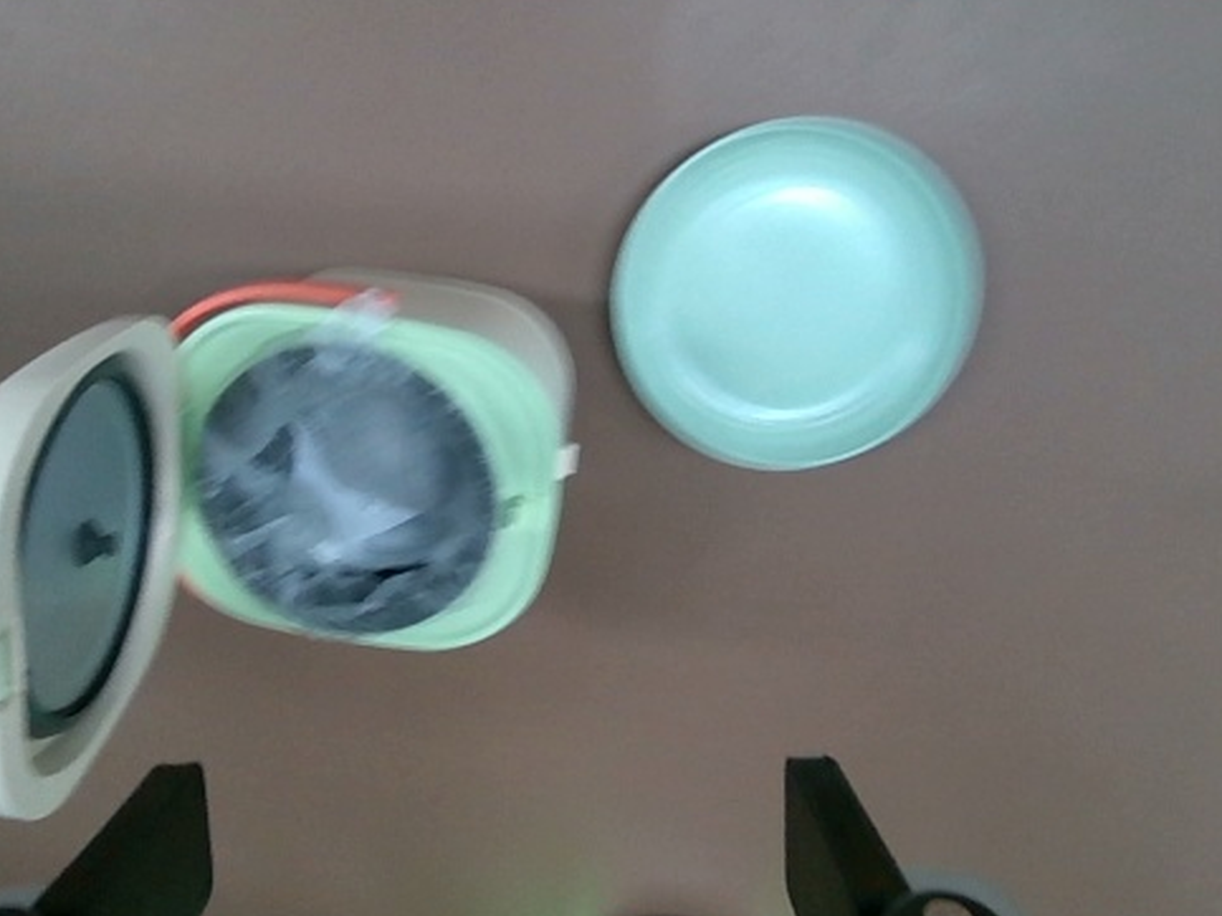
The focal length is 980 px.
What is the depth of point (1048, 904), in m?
0.68
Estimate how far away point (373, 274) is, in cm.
57.2
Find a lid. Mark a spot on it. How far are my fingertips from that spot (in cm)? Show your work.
Where the fingertips would meet: pixel (506, 749), depth ≈ 15.5 cm
Lid: pixel (54, 499), depth ≈ 34.9 cm
Forward = object depth - fingertip depth = 34.9 - 15.5 = 19.4 cm
Right of the fingertips ≈ -17.5 cm
Down from the fingertips ≈ -2.3 cm
Distance = √(forward² + right² + down²) = √(19.4² + (-17.5)² + (-2.3)²) = 26.2 cm
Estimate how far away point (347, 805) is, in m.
0.71
